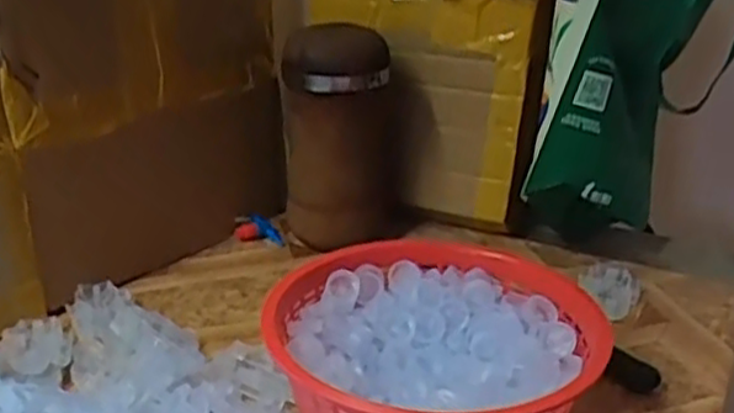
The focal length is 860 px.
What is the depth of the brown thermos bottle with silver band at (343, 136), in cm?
76.5
